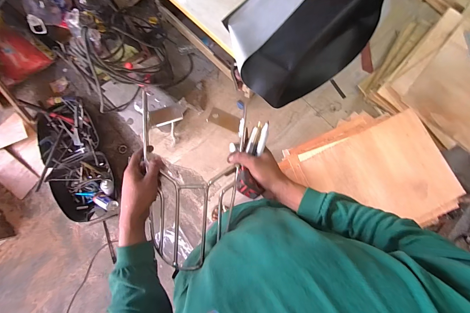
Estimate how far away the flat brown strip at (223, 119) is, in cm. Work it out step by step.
Edges: (209, 113), (239, 126)
Physical size ≈ 7.5 cm
Apparent size = sqrt((239 - 209)^2 + (126 - 113)^2) = 33 px
Focal length ≈ 250 px
Depth = focal length * physical size / apparent size = 250 * 7.5 / 33 = 56.8 cm
